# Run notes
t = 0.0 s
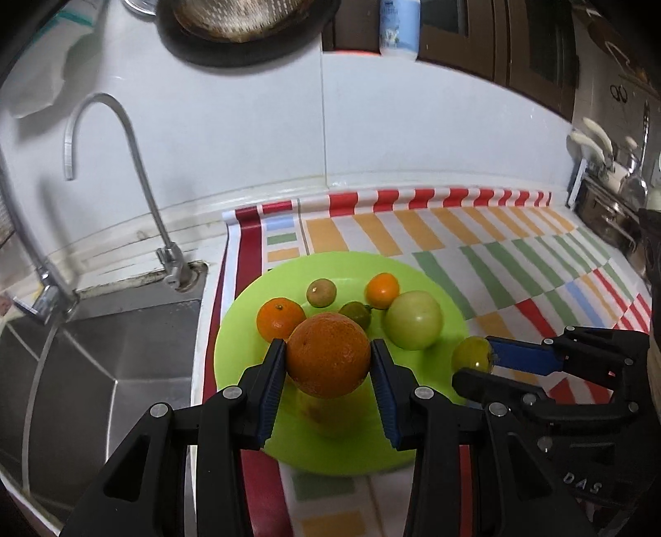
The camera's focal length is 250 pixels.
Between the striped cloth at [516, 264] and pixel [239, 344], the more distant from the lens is the striped cloth at [516, 264].
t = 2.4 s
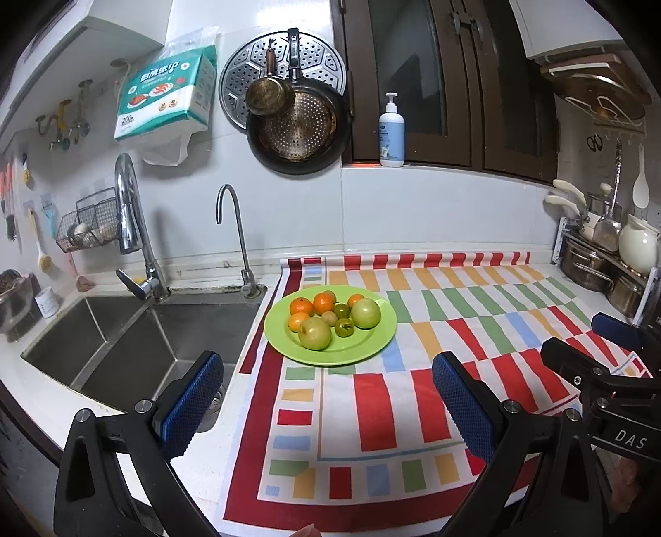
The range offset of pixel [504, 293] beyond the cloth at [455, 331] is 8.9 cm.
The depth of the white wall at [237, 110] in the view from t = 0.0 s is 25.8 cm.
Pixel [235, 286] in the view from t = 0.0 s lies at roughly 27.8 cm from the camera.
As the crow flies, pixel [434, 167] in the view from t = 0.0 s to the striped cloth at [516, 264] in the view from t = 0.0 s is 20.7 cm.
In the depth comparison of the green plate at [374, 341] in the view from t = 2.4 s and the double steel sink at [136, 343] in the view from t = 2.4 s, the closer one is the green plate.
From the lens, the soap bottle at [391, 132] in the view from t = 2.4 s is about 49.6 cm away.
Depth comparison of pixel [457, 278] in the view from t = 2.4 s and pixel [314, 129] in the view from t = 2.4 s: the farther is pixel [457, 278] in the view from t = 2.4 s.
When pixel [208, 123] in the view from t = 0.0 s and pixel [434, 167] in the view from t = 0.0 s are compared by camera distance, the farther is pixel [434, 167] in the view from t = 0.0 s.
